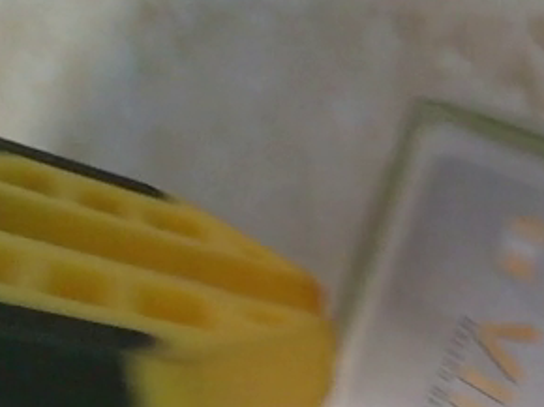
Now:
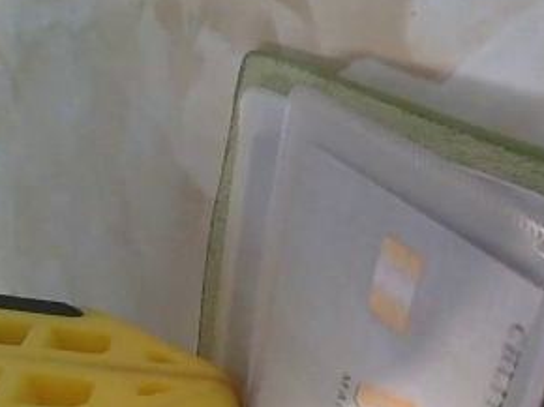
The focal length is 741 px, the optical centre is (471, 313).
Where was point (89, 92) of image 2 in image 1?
[285, 70]
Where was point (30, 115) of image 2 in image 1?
[197, 74]
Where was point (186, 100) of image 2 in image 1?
[411, 103]
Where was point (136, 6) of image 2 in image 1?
[368, 10]
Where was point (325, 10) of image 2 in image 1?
out of view
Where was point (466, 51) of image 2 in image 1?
out of view
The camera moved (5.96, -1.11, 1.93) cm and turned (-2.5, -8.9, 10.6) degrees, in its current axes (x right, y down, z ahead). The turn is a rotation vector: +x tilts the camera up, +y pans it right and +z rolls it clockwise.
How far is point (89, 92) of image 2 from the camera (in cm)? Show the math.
In image 1: (285, 70)
Lens distortion: small
With the camera's turn undone = (285, 70) rotated by (2.5, 8.9, -10.6) degrees = (358, 69)
Parallax in x = 358 − 89 = 269 px
Pixels from centre = 358 − 471 = -113 px
Depth = (focal length × move right − pixels from centre × move ahead) / parallax = (741 × 5.96 − (-113) × 1.93) / 269 = (4416.36 − (-218.09)) / 269 = 4634.45 / 269 = 17.2 cm
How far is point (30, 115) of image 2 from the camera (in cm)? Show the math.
In image 1: (197, 74)
Lens distortion: small
With the camera's turn undone = (197, 74) rotated by (2.5, 8.9, -10.6) degrees = (278, 93)
Parallax in x = 278 − 30 = 248 px
Pixels from centre = 278 − 471 = -193 px
Depth = (focal length × move right − pixels from centre × move ahead) / parallax = (741 × 5.96 − (-193) × 1.93) / 248 = (4416.36 − (-372.49)) / 248 = 4788.85 / 248 = 19.3 cm
